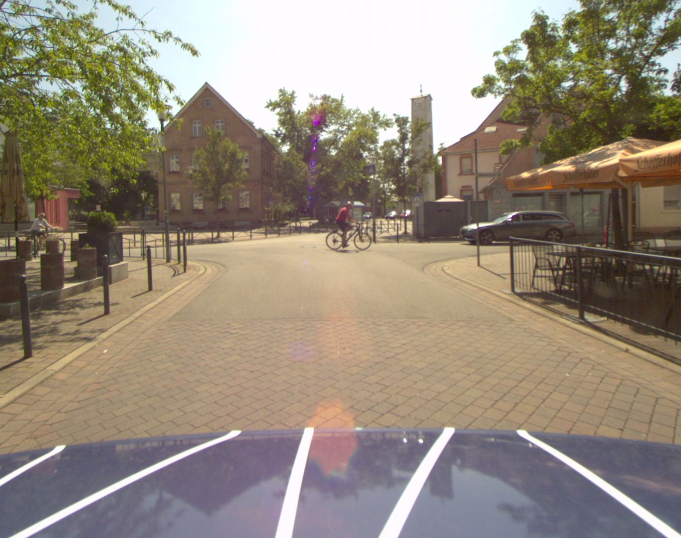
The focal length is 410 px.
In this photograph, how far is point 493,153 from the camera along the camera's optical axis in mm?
38759

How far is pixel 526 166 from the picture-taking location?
22618 mm

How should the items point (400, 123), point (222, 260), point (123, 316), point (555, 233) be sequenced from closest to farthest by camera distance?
1. point (123, 316)
2. point (222, 260)
3. point (555, 233)
4. point (400, 123)

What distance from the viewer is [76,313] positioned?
6.73 m

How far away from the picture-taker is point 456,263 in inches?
565

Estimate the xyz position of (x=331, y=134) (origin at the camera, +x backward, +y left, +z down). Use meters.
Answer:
(-49.30, 1.15, -16.50)

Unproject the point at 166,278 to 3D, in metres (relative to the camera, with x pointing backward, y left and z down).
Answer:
(-10.10, 4.37, 0.21)

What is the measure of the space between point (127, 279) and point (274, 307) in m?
4.57

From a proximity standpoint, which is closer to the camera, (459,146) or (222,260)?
(222,260)

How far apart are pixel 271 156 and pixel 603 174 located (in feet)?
150

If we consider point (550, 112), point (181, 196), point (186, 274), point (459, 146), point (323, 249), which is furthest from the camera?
point (181, 196)

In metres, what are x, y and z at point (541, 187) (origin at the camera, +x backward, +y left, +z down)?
(-7.71, -3.62, -1.51)

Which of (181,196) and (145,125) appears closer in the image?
(145,125)

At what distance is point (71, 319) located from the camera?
6237 millimetres

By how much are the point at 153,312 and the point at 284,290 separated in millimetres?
2657

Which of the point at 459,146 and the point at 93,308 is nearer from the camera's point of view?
the point at 93,308

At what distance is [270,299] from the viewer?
311 inches

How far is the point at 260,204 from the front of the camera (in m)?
43.0

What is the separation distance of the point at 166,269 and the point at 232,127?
1343 inches

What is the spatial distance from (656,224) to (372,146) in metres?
25.7

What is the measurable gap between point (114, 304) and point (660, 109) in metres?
13.2

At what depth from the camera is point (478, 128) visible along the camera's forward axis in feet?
151

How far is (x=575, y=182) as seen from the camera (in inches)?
270
